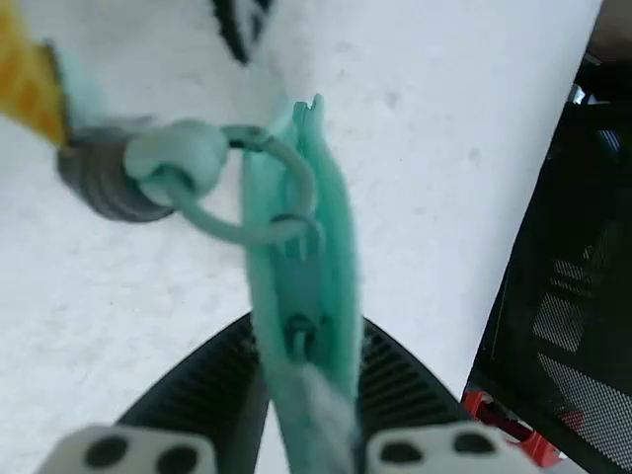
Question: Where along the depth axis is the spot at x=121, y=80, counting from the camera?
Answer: About 211 mm from the camera.

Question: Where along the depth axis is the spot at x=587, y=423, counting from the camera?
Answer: About 500 mm from the camera.

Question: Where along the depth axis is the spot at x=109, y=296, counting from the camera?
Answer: About 238 mm from the camera.

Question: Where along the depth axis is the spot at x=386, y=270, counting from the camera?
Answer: About 367 mm from the camera.

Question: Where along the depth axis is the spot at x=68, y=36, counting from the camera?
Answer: About 194 mm from the camera.

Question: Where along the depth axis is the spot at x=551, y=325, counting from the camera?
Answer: About 564 mm from the camera.

